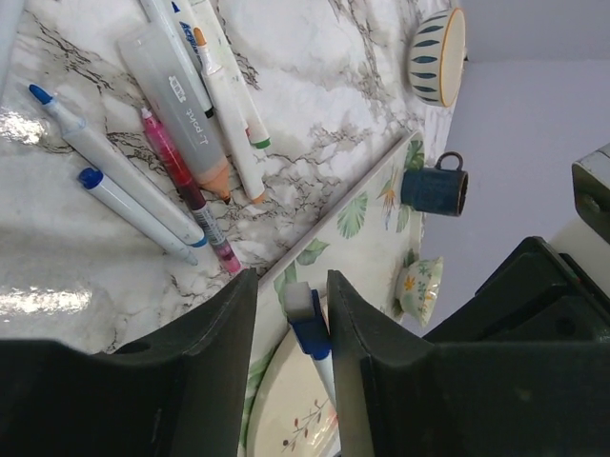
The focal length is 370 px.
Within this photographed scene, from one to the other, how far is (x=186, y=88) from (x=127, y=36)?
3.2 cm

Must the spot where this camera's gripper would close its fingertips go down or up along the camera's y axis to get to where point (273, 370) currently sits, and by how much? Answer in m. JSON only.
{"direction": "down", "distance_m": 0.096}

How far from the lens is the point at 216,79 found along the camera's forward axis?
0.19m

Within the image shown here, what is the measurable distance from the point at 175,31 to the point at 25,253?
11.9 cm

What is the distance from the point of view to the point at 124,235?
0.19 metres

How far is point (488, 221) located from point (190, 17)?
68.0 centimetres

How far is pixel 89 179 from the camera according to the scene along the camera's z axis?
16.0 centimetres

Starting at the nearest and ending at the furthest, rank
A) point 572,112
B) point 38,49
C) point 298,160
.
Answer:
point 38,49, point 298,160, point 572,112

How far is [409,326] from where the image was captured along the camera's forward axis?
0.74 meters

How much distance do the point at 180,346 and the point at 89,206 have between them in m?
0.12

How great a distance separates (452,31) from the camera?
0.43 m

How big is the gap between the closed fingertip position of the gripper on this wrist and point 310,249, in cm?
19.1

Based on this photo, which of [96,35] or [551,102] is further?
[551,102]

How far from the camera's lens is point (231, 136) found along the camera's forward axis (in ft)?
0.70

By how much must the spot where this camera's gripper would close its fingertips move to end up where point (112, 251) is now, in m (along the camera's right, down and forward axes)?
(-0.089, -0.009, 0.033)

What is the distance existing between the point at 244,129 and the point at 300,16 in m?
0.11

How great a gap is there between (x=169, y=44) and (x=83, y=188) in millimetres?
78

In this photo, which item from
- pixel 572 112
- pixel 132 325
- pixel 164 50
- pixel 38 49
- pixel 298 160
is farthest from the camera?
pixel 572 112

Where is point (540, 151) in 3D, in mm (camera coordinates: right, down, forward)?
(439, -153, 695)

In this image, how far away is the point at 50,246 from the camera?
0.517ft

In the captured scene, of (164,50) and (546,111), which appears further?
(546,111)

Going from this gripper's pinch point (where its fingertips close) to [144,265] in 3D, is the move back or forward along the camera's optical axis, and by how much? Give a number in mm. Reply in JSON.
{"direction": "forward", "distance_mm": 50}

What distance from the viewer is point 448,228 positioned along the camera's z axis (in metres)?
0.75

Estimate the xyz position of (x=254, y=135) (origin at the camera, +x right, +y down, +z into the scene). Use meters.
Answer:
(-0.034, -0.063, 0.242)

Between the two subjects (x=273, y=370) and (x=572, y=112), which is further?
(x=572, y=112)

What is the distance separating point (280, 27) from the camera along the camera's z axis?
252mm

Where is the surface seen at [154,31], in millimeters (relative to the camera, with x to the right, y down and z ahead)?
(-70, -93, 170)
